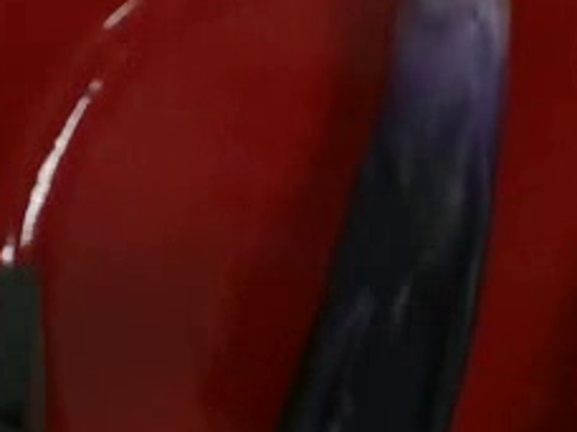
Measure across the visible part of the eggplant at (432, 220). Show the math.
True span ≈ 2.8 cm
Edge pixels: (352, 198), (486, 236)
Span in pixels = √((486 - 352)² + (236 - 198)²) = 139 px
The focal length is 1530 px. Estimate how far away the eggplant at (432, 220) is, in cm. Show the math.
Depth = focal length · true span / span in pixels = 1530 · 2.8 / 139 = 30.8 cm
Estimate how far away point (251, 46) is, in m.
0.35
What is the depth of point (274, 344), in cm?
33.6
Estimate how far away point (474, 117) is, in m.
0.31
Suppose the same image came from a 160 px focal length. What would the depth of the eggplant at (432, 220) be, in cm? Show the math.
Depth = focal length · true span / span in pixels = 160 · 2.8 / 139 = 3.2 cm
